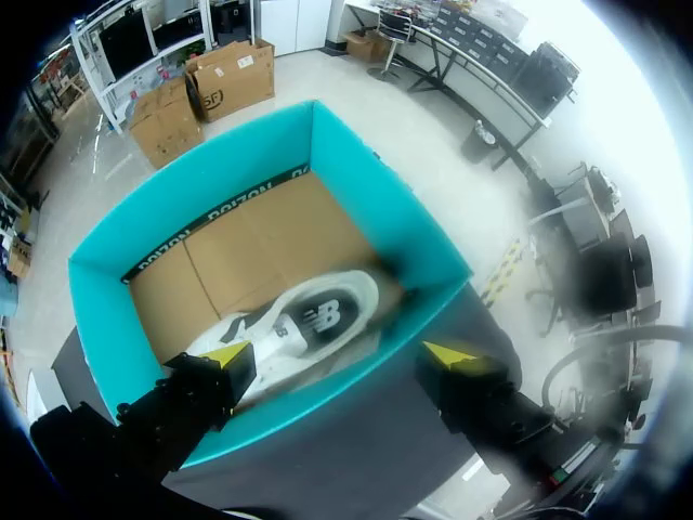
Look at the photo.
> Does the point at (211, 132) appear closer to the camera than the teal shoebox at (368, 184) in this picture?
Options: Yes | No
No
> The point at (380, 193) or the point at (245, 364), which one's closer?
Options: the point at (380, 193) | the point at (245, 364)
the point at (245, 364)
> Distance from camera: which is greater, the point at (240, 360) or the point at (334, 87)?
Options: the point at (240, 360) | the point at (334, 87)
the point at (334, 87)
> Not the pixel distance, the real one: how far is the teal shoebox at (368, 184) from the point at (426, 310)?
Options: 16.2 centimeters | 25.9 centimeters | 41.4 centimeters | 10.1 centimeters
16.2 centimeters
> Would you say the point at (426, 310) or the point at (216, 417) is farther from the camera?
Options: the point at (216, 417) | the point at (426, 310)
the point at (426, 310)
